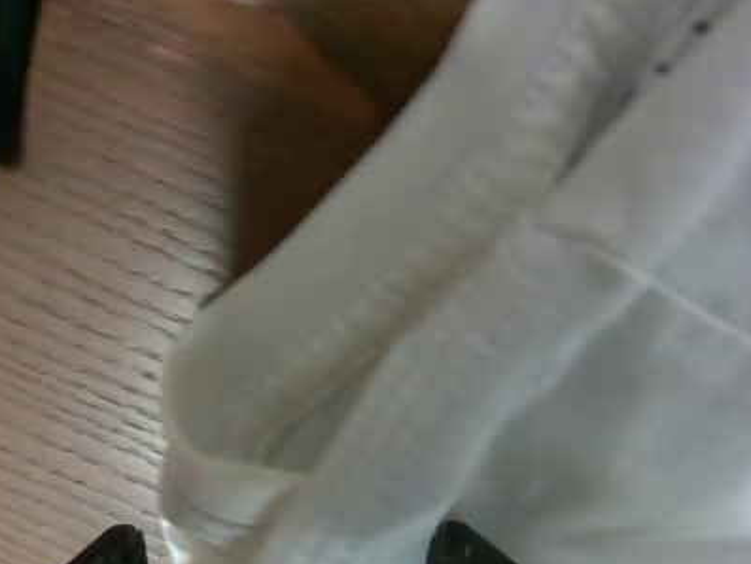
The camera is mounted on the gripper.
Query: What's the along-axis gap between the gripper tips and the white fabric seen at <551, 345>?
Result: 0.011 m.
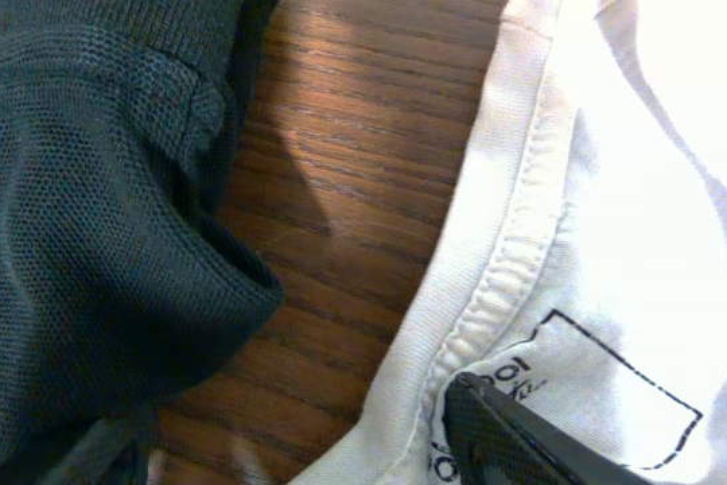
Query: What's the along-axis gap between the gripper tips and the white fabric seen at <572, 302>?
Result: 0.009 m.
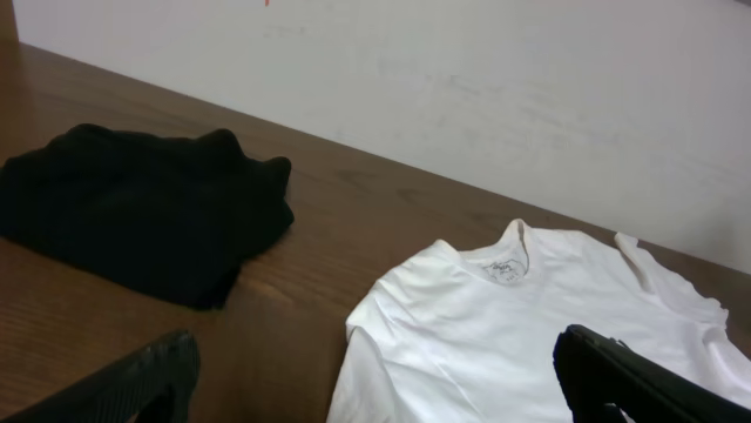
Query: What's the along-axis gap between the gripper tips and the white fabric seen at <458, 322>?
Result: 0.199 m.
